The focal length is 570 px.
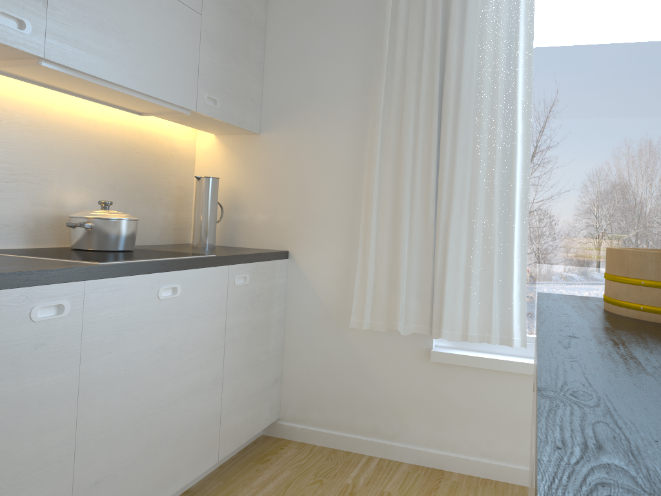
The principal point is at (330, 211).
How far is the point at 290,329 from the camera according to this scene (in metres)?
2.91

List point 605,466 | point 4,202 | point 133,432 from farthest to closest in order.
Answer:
point 4,202 > point 133,432 > point 605,466

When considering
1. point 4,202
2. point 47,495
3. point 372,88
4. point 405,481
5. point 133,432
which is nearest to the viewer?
point 47,495

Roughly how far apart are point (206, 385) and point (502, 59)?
186 cm

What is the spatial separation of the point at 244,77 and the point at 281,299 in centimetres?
112

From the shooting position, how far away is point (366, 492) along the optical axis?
237 centimetres

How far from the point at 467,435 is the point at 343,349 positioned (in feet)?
2.27

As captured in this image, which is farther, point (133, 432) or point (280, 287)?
point (280, 287)

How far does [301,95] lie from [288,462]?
177cm

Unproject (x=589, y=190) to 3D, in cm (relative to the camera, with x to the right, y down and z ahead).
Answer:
(115, -10, 254)

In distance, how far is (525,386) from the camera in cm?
252

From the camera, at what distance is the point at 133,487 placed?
185 centimetres

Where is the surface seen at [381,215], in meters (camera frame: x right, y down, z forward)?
(0.24, 0.02, 2.70)

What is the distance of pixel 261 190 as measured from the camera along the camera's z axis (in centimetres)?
299

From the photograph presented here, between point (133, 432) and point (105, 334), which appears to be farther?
point (133, 432)

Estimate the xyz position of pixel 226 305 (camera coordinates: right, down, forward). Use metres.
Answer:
(-0.43, 0.39, 2.36)

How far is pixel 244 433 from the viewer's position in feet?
8.39

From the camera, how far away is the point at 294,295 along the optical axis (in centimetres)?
291

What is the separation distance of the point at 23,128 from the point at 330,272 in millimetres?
1483

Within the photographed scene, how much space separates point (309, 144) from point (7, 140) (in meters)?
1.37

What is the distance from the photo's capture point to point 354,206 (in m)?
2.82

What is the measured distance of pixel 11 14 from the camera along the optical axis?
5.18 feet

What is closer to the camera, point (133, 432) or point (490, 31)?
point (133, 432)
